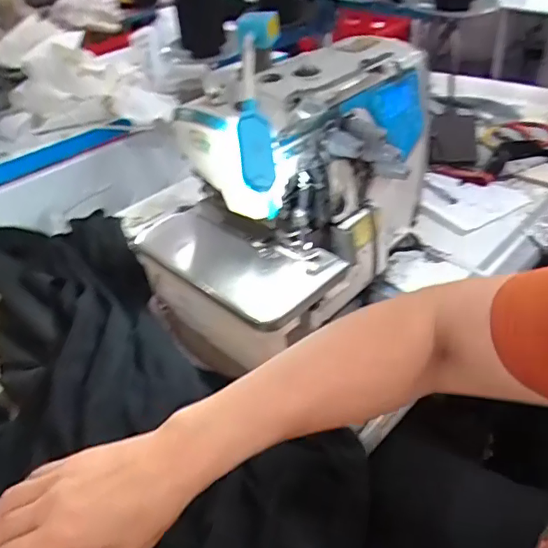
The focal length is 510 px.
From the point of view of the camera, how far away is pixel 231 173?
46.9cm

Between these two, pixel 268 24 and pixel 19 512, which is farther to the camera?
pixel 268 24

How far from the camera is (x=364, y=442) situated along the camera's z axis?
1.570 ft

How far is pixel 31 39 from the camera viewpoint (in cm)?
117.8

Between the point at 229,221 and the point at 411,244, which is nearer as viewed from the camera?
the point at 229,221

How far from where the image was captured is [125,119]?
107.3 centimetres

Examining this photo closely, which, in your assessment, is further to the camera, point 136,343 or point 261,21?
point 261,21

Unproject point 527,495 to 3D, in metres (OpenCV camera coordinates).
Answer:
(0.283, 0.248, 0.574)

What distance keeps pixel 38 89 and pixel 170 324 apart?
78.6cm

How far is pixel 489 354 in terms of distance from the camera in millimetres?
360

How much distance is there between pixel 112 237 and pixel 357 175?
0.368m

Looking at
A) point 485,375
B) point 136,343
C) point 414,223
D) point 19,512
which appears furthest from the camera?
point 414,223

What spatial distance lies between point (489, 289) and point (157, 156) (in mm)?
830

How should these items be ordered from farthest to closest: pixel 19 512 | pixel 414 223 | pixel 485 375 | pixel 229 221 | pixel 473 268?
pixel 414 223
pixel 473 268
pixel 229 221
pixel 485 375
pixel 19 512

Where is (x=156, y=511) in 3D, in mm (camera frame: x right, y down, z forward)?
(-72, 147, 317)

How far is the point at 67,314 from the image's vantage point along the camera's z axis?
55.5 cm

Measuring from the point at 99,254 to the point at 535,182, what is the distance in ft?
2.124

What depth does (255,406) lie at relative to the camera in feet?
1.094

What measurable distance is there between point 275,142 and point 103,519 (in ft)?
1.014

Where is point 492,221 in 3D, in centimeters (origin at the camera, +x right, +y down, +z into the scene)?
(30.0, -7.1, 70.5)

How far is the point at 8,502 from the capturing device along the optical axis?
1.085 feet

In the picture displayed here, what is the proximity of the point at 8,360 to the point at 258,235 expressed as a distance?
0.297 m

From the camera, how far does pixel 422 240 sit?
68.7 centimetres
